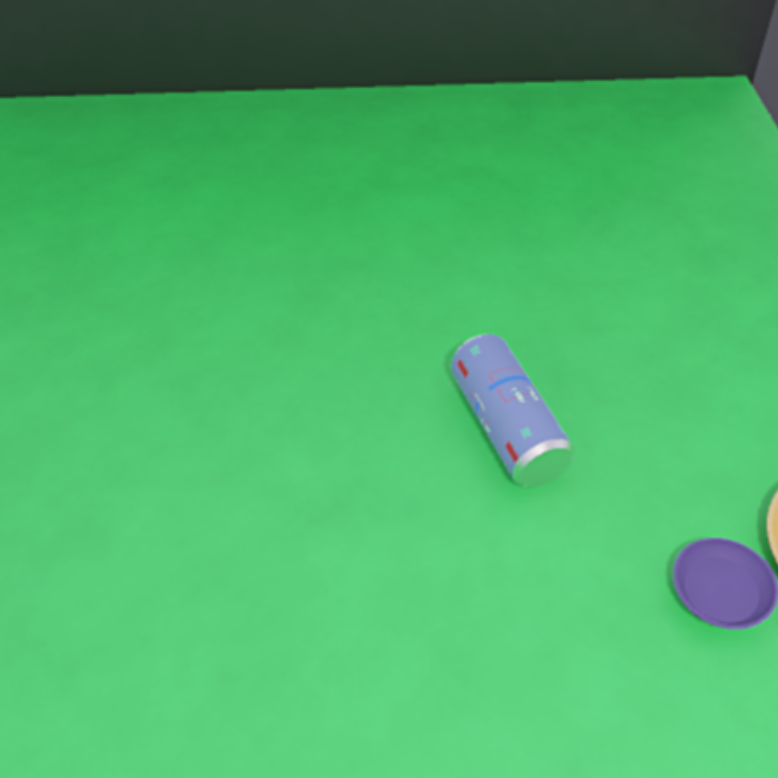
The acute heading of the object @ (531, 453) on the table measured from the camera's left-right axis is 70°.
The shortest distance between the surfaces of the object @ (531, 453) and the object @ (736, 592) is 107 mm.
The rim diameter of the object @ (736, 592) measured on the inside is 69 mm.
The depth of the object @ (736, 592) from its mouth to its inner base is 11 mm.
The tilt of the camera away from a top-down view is 43°.
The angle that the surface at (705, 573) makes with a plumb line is 90°.
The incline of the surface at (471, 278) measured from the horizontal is 0°.
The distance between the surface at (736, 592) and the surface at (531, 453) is 178 mm.
